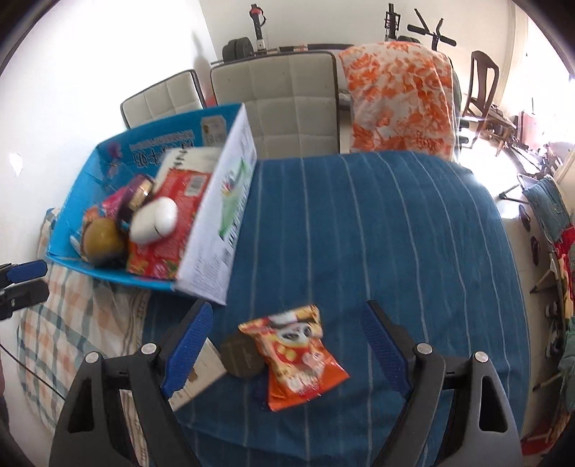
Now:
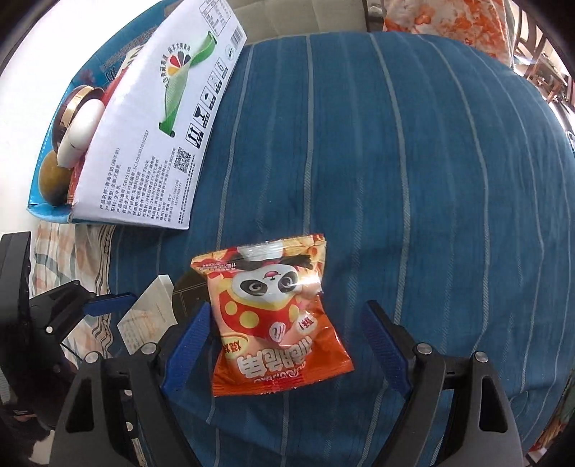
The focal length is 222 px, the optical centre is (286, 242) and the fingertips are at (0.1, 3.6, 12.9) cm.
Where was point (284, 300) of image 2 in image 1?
[307, 341]
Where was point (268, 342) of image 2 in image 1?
[302, 366]
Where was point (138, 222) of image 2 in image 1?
[206, 297]
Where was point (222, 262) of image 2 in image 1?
[261, 326]
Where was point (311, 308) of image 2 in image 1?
[317, 347]
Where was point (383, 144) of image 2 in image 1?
[352, 250]
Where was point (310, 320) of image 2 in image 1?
[318, 353]
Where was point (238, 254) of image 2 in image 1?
[270, 321]
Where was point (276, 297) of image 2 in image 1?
[304, 339]
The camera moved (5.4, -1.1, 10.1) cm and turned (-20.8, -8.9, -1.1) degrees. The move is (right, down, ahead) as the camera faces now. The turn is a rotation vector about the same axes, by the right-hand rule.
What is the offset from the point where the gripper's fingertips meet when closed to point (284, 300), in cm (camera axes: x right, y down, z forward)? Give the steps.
Match in image 1: (307, 341)
Lens distortion: small
Without the rotation = (307, 341) rotated by (20.8, 8.9, 1.1) degrees = (338, 256)
Parallax in x = 338 - 284 = 54 px
Pixels from centre = 338 - 286 = 52 px
Depth = (focal length * move right - pixels from centre * move ahead) / parallax = (222 * 5.4 - 52 * 10.1) / 54 = (1198.8 - 525.2) / 54 = 673.6 / 54 = 12.5 cm
Right of the camera = (x - centre x) * depth / focal length = (284 - 286) * 12.5 / 222 = -0.1 cm
Down from the camera = (y - centre y) * depth / focal length = (300 - 242) * 12.5 / 222 = 3.3 cm
Offset = (right, down, depth) - fingertips = (-0.1, 3.3, 12.5) - (0.1, 3.6, 12.9) = (-0.2, -0.3, -0.4) cm
Would closing now pinch that exact spot? yes
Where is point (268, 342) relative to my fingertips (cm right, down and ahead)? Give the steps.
Match in image 1: (302, 366)
Lens distortion: too large to triangulate
Depth by eye: about 12.1 cm
Right of the camera: about -1.1 cm
Down from the camera: about 5.9 cm
Offset = (right, down, depth) - fingertips = (-1.1, 5.9, 12.1) - (0.1, 3.6, 12.9) = (-1.2, 2.3, -0.8) cm
Would closing now pinch that exact spot? no
